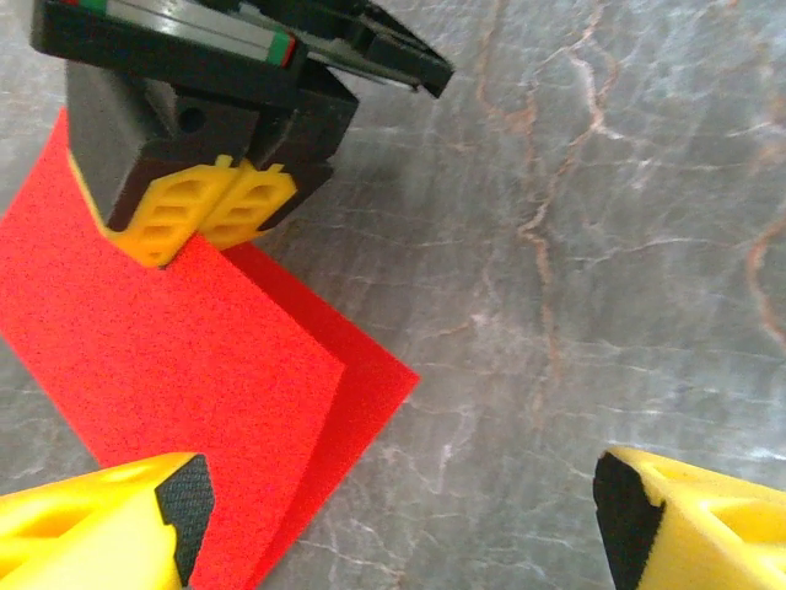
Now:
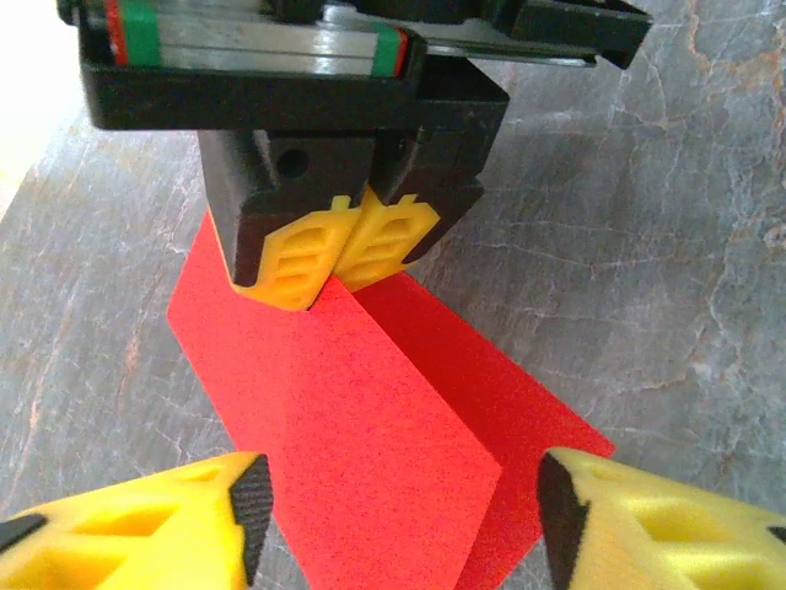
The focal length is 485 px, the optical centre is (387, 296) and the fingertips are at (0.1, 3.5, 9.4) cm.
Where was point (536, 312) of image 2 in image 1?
[365, 280]
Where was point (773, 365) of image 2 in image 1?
[519, 314]
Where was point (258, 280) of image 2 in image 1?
[129, 226]
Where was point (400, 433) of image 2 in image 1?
[258, 370]
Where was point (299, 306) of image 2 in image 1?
[155, 263]
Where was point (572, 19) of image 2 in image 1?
[406, 55]
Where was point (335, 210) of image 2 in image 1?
[218, 167]
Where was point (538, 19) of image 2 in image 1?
[384, 49]
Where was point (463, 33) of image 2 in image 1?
[332, 47]
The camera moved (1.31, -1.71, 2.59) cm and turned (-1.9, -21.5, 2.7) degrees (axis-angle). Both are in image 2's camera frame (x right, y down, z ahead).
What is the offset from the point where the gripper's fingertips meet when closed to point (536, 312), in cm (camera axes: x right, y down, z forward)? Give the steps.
Same point in image 1: (365, 280)
Lens distortion: small
Corrected for the turn = (365, 280) rotated by (1.9, 21.5, -2.7) degrees = (552, 259)
Parallax in y = 259 - 312 = -53 px
Pixels from centre = 259 - 296 = -37 px
Depth = (focal length * move down - pixels from centre * move ahead) / parallax = (485 * (-1.71) - (-37) * 2.59) / (-53) = (-829.35 - (-95.83)) / (-53) = -733.52 / (-53) = 13.8 cm
Right of the camera = (x - centre x) * depth / focal length = (536 - 387) * 13.8 / 485 = 4.2 cm
Down from the camera = (y - centre y) * depth / focal length = (312 - 296) * 13.8 / 485 = 0.5 cm
Offset = (right, down, depth) - fingertips = (4.2, 0.5, 13.8) - (0.1, 3.5, 9.4) = (4.1, -3.0, 4.4) cm
If I closed now, would that point be between the fingertips? no
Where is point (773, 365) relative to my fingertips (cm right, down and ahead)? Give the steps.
Same point in image 1: (519, 314)
Lens distortion: small
Corrected for the turn = (519, 314) rotated by (1.9, 21.5, -2.7) degrees = (749, 287)
Parallax in y = 287 - 365 = -78 px
Pixels from centre = 287 - 296 = -9 px
Depth = (focal length * move down - pixels from centre * move ahead) / parallax = (485 * (-1.71) - (-9) * 2.59) / (-78) = (-829.35 - (-23.31)) / (-78) = -806.04 / (-78) = 10.3 cm
Right of the camera = (x - centre x) * depth / focal length = (773 - 387) * 10.3 / 485 = 8.2 cm
Down from the camera = (y - centre y) * depth / focal length = (365 - 296) * 10.3 / 485 = 1.5 cm
Offset = (right, down, depth) - fingertips = (8.2, 1.5, 10.3) - (0.1, 3.5, 9.4) = (8.1, -2.0, 0.9) cm
If I closed now, would that point be between the fingertips? no
